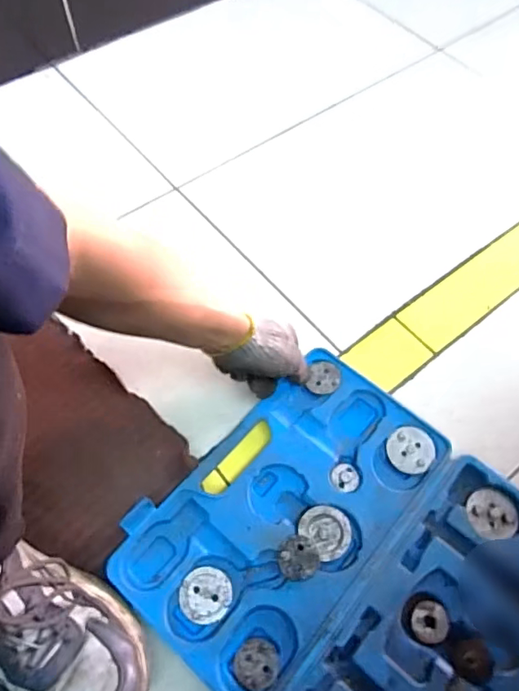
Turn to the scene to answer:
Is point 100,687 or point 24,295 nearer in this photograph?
point 24,295

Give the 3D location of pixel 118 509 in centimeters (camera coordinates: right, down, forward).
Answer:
(-14.9, 17.4, 56.3)

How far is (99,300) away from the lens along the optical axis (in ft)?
1.193

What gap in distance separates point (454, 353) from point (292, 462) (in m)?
0.260

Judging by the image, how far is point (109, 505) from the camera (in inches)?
22.24

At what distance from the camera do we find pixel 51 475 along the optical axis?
1.893ft

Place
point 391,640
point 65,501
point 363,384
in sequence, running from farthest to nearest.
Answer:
point 363,384
point 65,501
point 391,640

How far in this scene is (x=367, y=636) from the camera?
0.491m

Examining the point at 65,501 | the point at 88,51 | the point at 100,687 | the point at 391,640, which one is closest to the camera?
the point at 100,687

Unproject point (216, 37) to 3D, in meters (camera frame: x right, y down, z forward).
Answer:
(-0.081, -0.583, 1.004)

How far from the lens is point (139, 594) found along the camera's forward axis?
1.662 ft

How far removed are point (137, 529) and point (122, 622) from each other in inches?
3.25

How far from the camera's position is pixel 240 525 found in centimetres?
54.2

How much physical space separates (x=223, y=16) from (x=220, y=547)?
981 mm

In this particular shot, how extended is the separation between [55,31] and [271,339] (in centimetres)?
76.3

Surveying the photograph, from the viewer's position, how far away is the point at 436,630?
0.494 meters

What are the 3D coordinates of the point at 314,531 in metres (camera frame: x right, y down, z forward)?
(0.056, 0.188, 0.536)

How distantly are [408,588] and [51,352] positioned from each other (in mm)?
475

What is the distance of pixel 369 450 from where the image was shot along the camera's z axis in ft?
1.936

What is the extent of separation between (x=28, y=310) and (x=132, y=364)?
0.499 metres

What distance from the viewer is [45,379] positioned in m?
0.628

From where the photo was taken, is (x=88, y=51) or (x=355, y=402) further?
(x=88, y=51)
